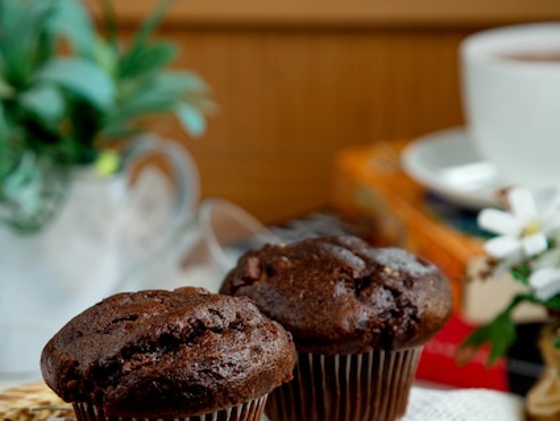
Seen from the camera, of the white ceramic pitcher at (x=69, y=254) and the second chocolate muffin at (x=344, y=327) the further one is the white ceramic pitcher.
